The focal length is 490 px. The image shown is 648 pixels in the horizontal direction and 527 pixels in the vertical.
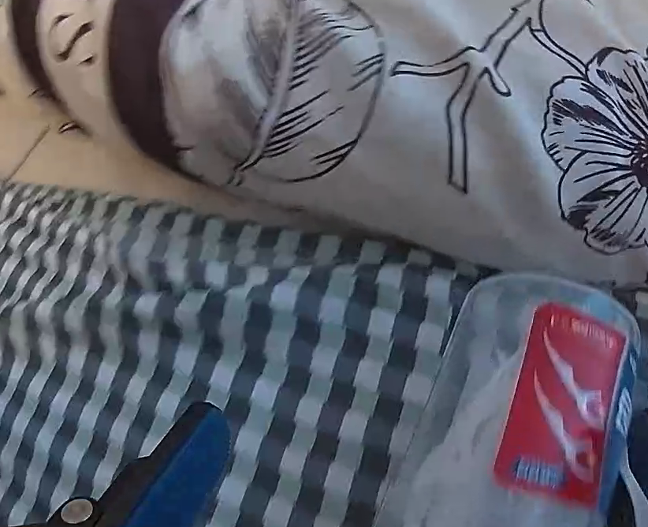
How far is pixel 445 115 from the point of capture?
14.2cm

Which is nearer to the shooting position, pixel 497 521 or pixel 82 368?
pixel 497 521

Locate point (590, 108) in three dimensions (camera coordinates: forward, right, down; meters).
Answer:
(0.129, 0.080, -0.049)

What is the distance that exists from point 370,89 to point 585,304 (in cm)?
9.3

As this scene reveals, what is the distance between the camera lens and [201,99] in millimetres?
172

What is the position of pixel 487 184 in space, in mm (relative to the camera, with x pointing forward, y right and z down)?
(142, 50, -25)

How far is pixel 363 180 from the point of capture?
0.525 ft

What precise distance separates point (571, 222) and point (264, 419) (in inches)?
4.96

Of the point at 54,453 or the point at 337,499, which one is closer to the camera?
the point at 337,499

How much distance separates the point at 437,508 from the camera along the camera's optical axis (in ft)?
0.349

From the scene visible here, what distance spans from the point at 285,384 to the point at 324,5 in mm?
139

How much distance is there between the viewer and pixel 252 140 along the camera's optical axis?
0.171 metres

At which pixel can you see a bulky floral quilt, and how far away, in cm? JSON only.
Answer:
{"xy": [525, 6], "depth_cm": 14.5}

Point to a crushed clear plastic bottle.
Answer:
(525,439)

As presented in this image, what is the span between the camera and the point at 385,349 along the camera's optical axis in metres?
0.172

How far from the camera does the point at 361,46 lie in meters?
0.152

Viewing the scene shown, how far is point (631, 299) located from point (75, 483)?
236 mm

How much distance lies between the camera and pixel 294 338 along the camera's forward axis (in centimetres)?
18.1

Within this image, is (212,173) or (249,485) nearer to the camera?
(249,485)
